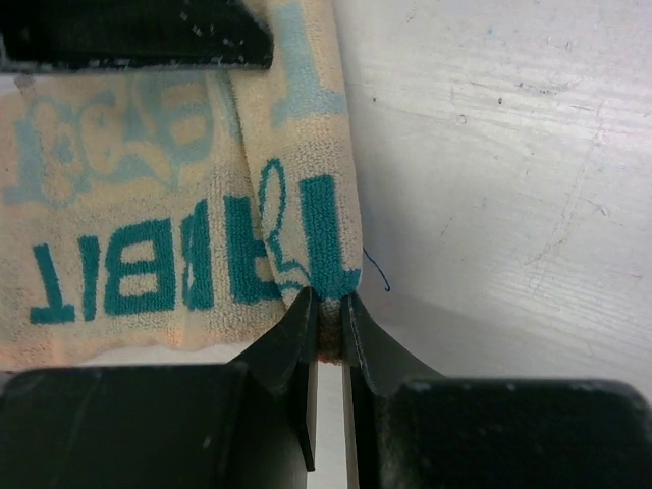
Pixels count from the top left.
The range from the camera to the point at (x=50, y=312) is 19 cm.
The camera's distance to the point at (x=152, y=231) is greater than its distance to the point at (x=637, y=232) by 3 cm.
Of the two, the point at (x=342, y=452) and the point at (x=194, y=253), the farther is the point at (x=342, y=452).
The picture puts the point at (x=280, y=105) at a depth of 14 cm.
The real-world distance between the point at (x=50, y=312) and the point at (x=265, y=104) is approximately 14 cm.
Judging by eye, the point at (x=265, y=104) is 15 cm from the camera.
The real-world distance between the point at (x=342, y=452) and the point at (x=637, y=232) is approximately 15 cm.
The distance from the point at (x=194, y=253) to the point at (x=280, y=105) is 7 cm.
